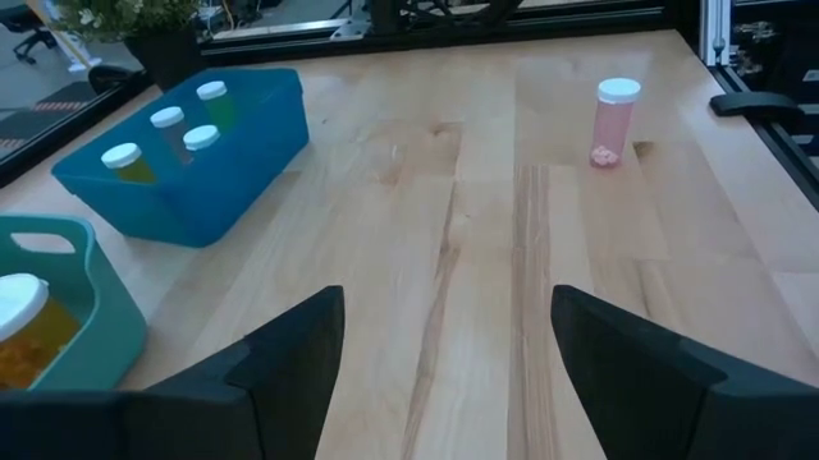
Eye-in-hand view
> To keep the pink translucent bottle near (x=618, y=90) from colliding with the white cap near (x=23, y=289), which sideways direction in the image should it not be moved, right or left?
left
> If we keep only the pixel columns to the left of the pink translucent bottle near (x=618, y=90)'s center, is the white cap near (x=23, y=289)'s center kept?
yes
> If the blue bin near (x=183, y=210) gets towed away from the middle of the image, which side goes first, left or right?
left
